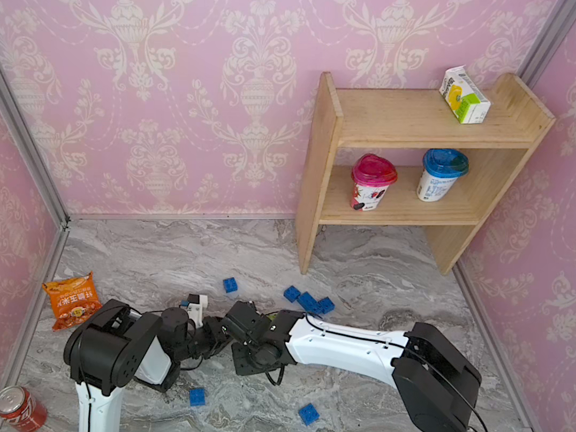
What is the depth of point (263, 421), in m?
0.848
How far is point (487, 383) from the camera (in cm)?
90.0
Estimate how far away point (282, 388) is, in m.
0.896
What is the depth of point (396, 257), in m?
1.131
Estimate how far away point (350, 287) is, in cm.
106.9
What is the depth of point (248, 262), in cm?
112.3
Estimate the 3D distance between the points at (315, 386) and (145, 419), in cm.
38.0
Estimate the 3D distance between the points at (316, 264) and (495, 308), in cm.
47.6
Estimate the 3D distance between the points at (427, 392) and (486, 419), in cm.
52.3
